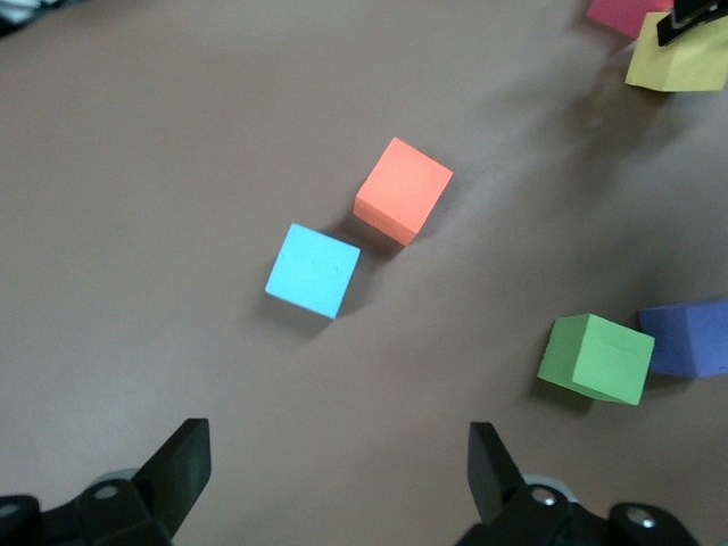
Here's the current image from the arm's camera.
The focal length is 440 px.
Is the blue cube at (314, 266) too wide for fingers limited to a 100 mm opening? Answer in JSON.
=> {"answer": false}
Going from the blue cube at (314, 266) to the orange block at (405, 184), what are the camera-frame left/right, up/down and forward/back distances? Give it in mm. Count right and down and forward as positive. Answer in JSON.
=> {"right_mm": 74, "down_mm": -69, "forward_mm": 15}
